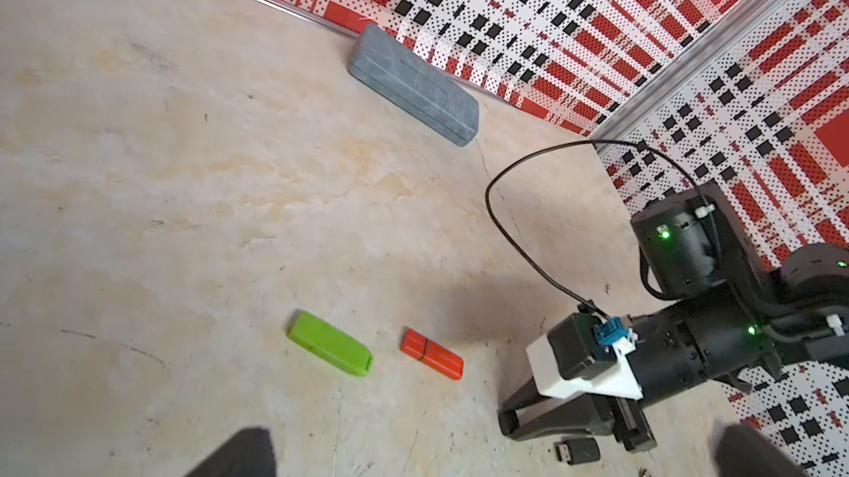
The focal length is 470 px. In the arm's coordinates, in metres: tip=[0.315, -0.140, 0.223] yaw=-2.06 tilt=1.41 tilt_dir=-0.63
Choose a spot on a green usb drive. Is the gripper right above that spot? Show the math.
Green usb drive: at (313, 334)
Going straight down, the gripper lands: below the image
Error right in the image ~ 0.015 m
Error up in the image ~ 0.140 m
Image right, in the arm's axes = (cos(yaw), sin(yaw)) = (cos(-2.06), sin(-2.06)) = (-0.470, -0.883)
Image up, in the arm's axes = (-sin(yaw), cos(yaw)) = (0.883, -0.470)
Move = error right * image right + error up * image up = 0.015 * (-0.470, -0.883) + 0.140 * (0.883, -0.470) = (0.117, -0.079) m
New position = tip + move = (0.315, -0.140) + (0.117, -0.079) = (0.432, -0.219) m
Distance to move = sqrt(0.117**2 + (-0.079)**2) = 0.141 m
Lined up (within 0.02 m)? 0.141 >= 0.02, so no
